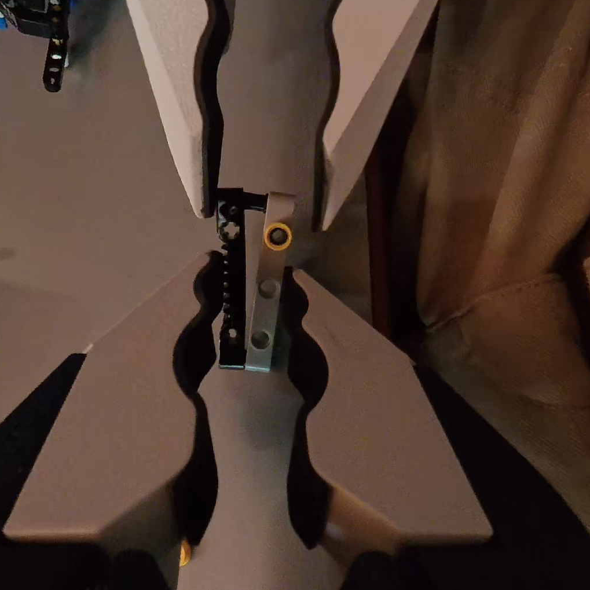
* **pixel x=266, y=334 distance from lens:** 14.2 cm
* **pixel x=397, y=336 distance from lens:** 15.6 cm
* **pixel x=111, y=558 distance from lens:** 6.0 cm
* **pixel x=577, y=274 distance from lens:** 13.9 cm
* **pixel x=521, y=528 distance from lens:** 6.6 cm
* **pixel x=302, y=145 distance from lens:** 17.1 cm
